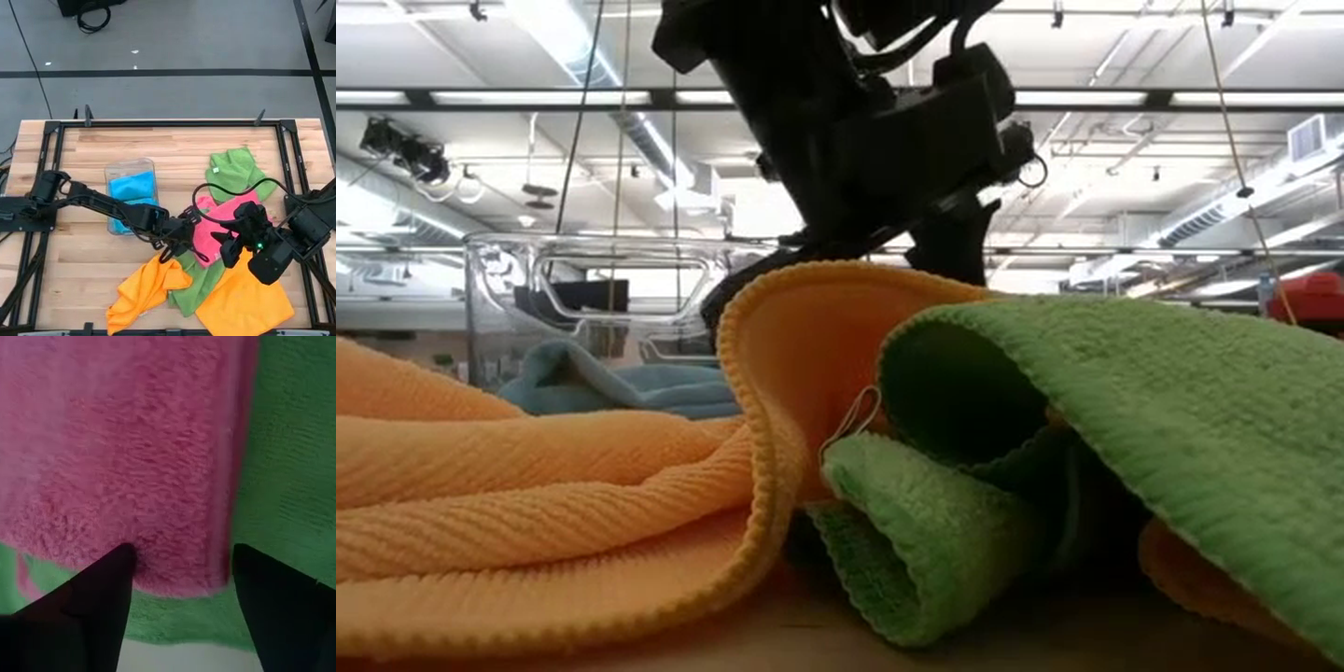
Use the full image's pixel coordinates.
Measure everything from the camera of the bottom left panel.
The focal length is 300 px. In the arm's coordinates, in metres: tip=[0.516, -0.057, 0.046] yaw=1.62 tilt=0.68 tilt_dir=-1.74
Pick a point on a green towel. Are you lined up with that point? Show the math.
Green towel: at (327, 476)
Spot straight below the gripper: (190, 559)
Offset right in the image: about 0.037 m
Offset up in the image: about 0.030 m
Image right, in the arm's axes = (cos(yaw), sin(yaw)) = (cos(1.62), sin(1.62)) = (-0.049, 0.999)
Image up, in the arm's axes = (-sin(yaw), cos(yaw)) = (-0.999, -0.049)
Move = offset right * image right + offset up * image up = 0.037 * (-0.049, 0.999) + 0.030 * (-0.999, -0.049) = (-0.032, 0.035) m
New position = tip + move = (0.516, -0.057) + (-0.032, 0.035) = (0.484, -0.022) m
Distance to move = sqrt((-0.032)^2 + 0.035^2) = 0.047 m
Lined up (within 0.02 m)? 0.047 >= 0.02, so no
